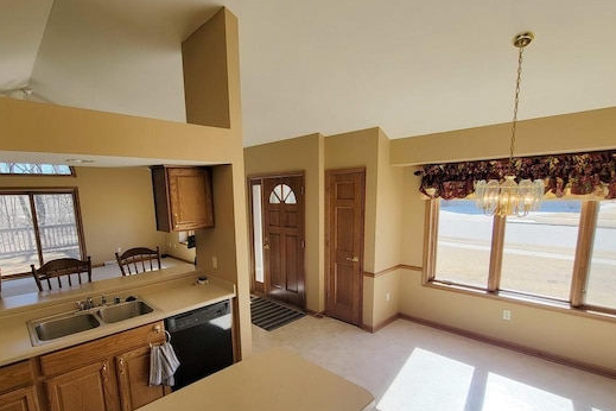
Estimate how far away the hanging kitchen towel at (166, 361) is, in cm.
223.2
